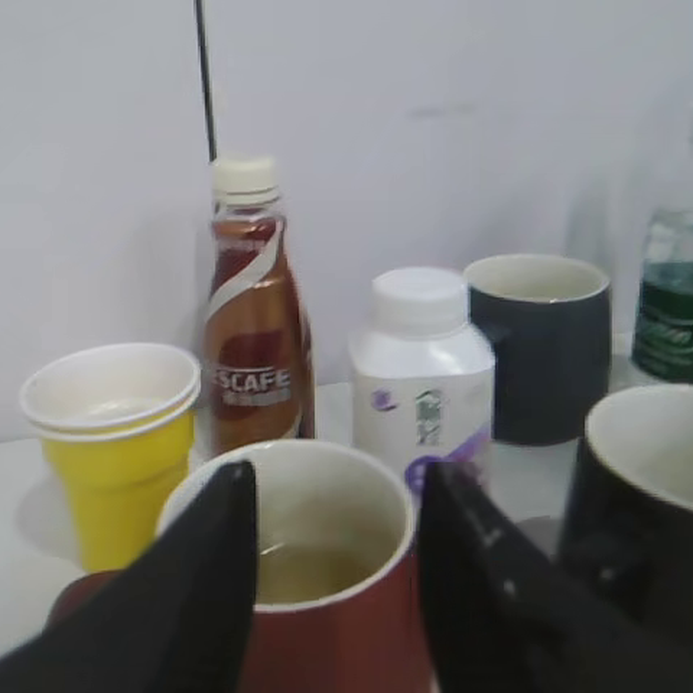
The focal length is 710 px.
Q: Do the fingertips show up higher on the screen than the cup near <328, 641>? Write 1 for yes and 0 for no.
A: 1.
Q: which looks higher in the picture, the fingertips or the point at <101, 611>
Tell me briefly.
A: The fingertips are higher in the picture.
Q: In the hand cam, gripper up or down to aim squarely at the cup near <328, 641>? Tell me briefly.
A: Camera frame says down.
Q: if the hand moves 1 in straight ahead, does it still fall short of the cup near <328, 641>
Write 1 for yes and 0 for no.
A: 1
